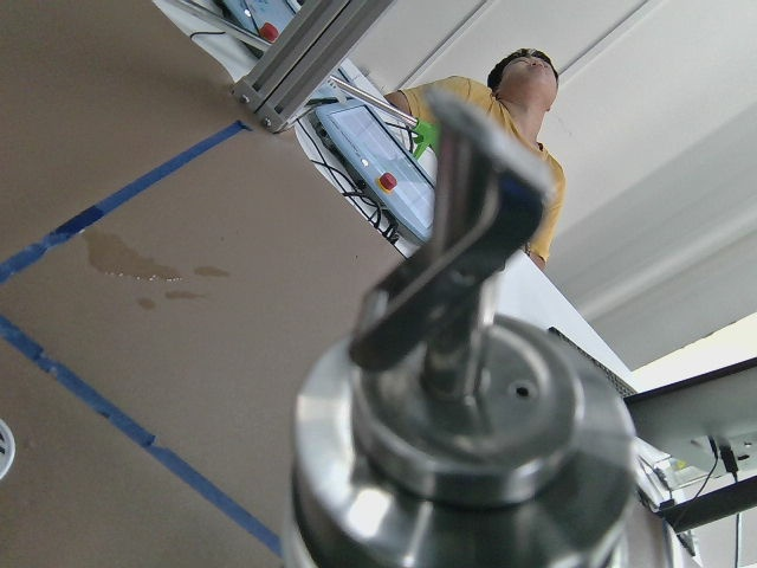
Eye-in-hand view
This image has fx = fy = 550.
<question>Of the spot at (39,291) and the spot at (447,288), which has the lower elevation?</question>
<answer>the spot at (39,291)</answer>
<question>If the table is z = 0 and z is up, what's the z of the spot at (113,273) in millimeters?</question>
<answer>~0 millimetres</answer>
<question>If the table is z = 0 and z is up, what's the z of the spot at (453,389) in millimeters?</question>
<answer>~233 millimetres</answer>
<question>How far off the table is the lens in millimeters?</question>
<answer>~306 millimetres</answer>
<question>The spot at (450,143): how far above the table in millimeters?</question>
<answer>~273 millimetres</answer>
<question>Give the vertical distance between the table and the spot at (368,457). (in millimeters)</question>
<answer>~210 millimetres</answer>
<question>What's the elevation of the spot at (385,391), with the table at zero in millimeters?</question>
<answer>~218 millimetres</answer>
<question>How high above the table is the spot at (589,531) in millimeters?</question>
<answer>~247 millimetres</answer>
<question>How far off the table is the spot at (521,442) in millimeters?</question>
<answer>~243 millimetres</answer>
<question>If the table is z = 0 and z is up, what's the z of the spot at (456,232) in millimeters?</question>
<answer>~263 millimetres</answer>
